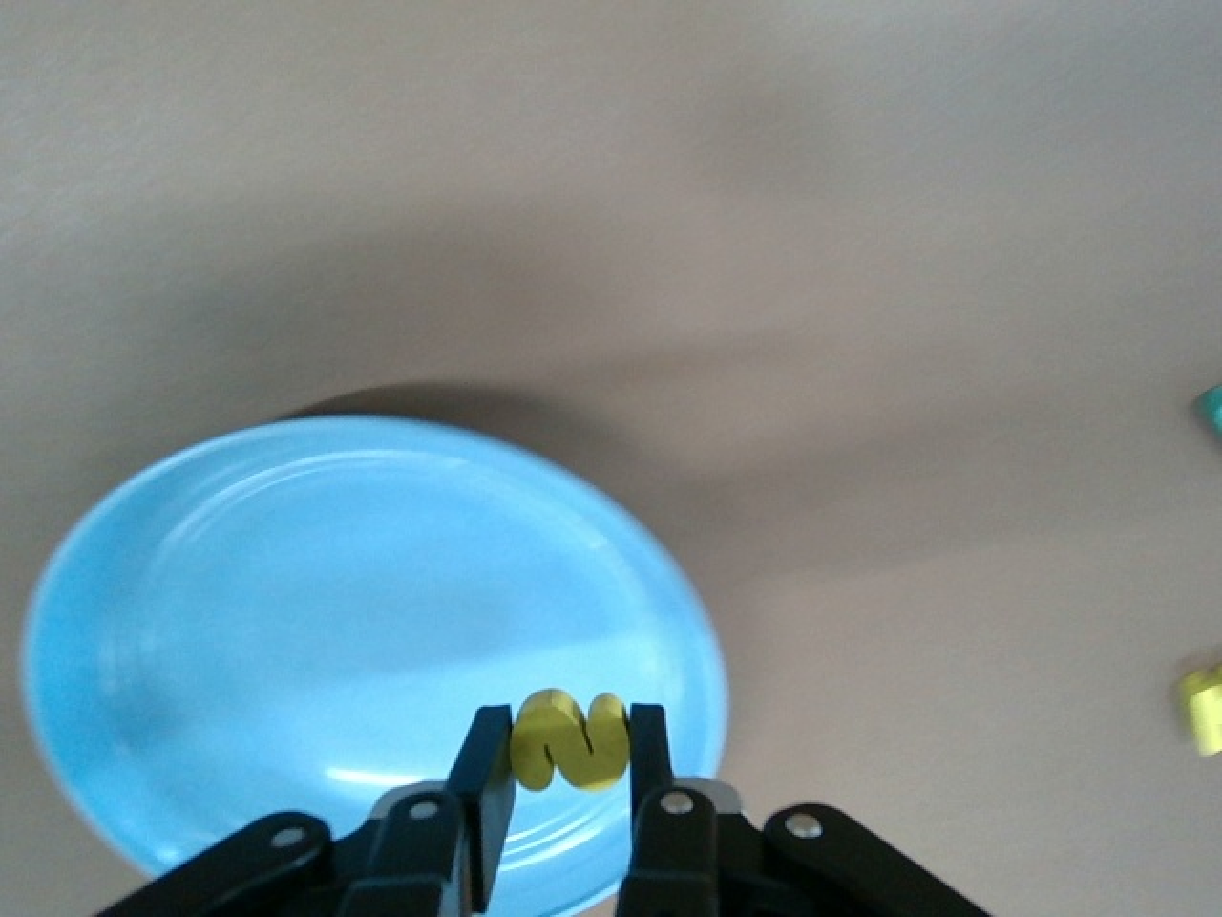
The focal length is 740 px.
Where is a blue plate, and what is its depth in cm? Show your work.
Pixel: (277, 625)
Edges: (25, 681), (674, 567)
Size in pixels = √((674 − 25)² + (681 − 567)²) = 659 px
Actual size ≈ 18.3 cm
Distance from the camera = focal length × actual size ÷ size in pixels = 740 × 18.3 ÷ 659 = 20.5 cm
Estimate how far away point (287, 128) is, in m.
0.173
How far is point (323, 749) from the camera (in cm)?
24.4
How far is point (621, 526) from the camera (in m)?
0.200
